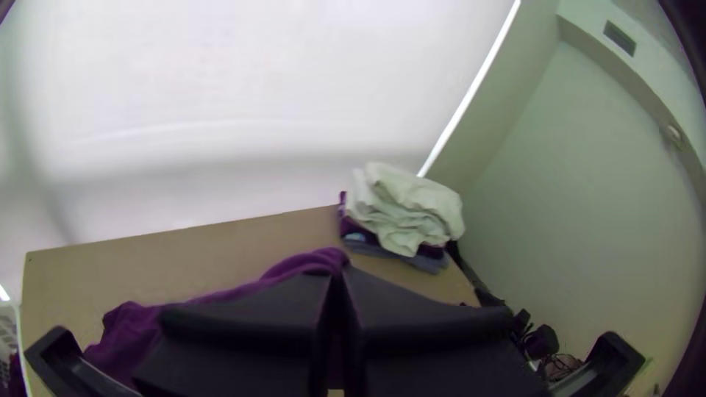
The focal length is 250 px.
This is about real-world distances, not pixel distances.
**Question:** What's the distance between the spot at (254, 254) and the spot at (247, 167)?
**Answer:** Around 21.8 centimetres, point to point.

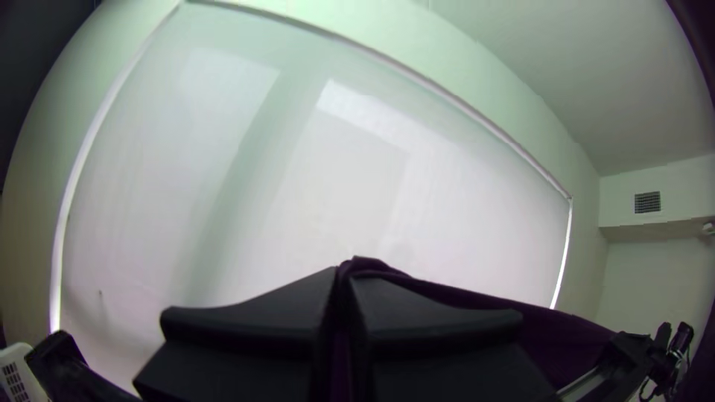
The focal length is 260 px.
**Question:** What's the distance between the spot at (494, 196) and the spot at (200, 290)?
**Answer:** Around 91.2 centimetres, point to point.

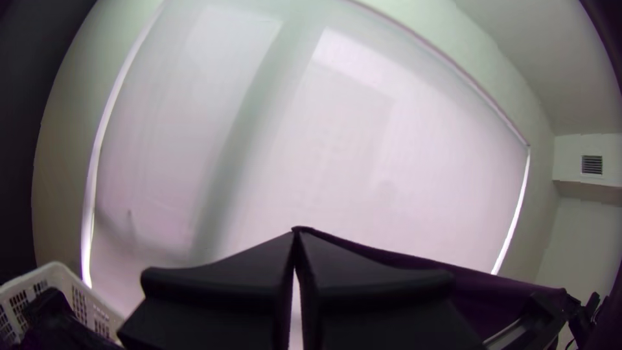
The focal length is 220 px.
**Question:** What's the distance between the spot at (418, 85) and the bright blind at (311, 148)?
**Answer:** Around 44.7 centimetres, point to point.

